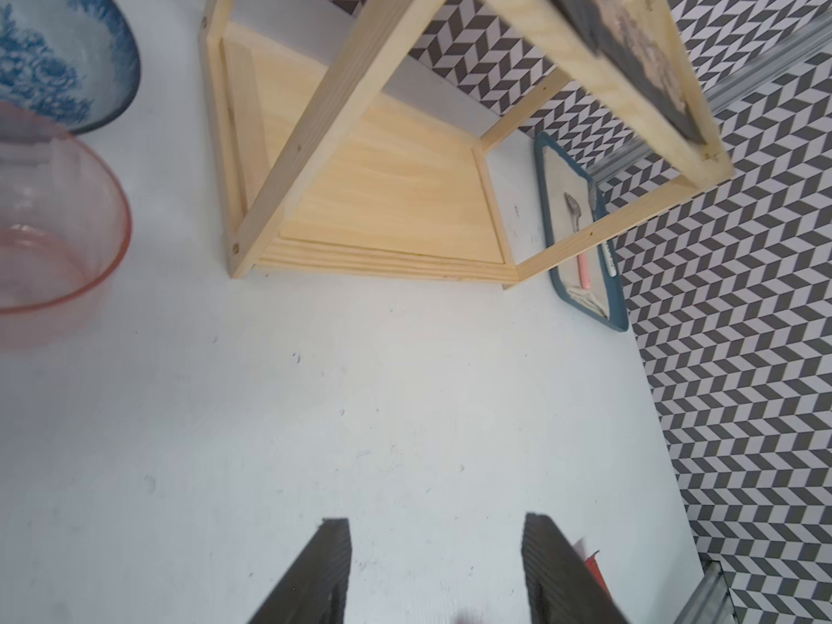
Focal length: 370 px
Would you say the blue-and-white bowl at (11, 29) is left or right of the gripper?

left

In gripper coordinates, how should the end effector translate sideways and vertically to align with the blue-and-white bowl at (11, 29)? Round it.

21 cm left and 12 cm up

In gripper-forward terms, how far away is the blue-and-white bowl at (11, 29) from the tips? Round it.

17 cm

